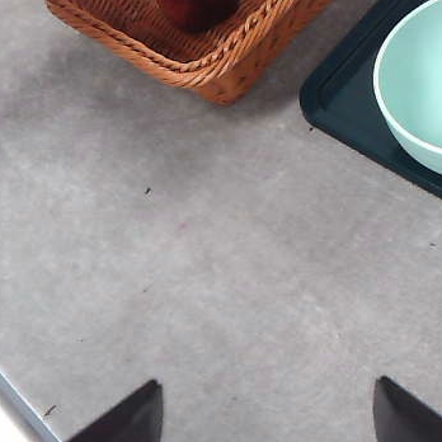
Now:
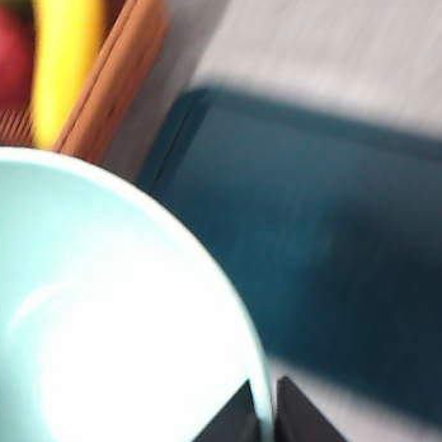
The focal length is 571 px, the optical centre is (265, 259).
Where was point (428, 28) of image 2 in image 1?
out of view
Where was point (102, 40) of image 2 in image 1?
out of view
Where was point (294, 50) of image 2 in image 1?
out of view
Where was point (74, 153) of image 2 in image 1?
out of view
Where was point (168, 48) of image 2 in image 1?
out of view
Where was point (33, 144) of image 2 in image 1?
out of view
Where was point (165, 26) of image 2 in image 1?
out of view
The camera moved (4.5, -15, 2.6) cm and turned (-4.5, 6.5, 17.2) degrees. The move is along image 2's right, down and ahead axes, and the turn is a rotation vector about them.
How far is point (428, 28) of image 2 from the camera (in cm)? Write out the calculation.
In image 1: out of view, so can't triangulate
Depth ~ 35.2 cm
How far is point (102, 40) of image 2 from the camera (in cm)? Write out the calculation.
In image 1: out of view, so can't triangulate
Depth ~ 36.5 cm
